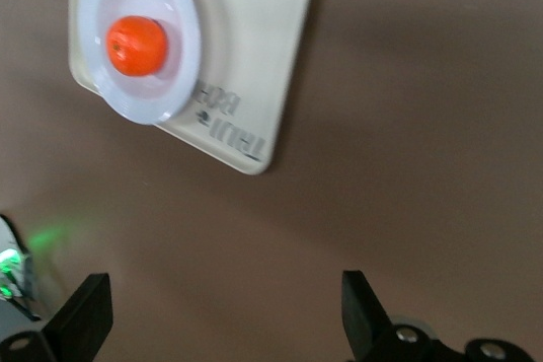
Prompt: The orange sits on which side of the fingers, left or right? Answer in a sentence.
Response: I'd say left.

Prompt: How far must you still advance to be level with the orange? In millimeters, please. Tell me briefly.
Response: Approx. 320 mm.

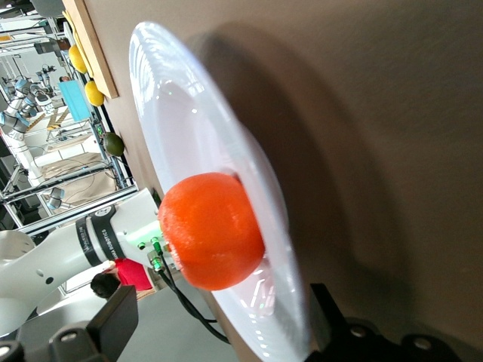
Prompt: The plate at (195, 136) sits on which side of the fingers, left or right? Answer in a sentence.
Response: I'd say left.

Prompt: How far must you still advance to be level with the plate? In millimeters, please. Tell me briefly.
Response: Approx. 64 mm.

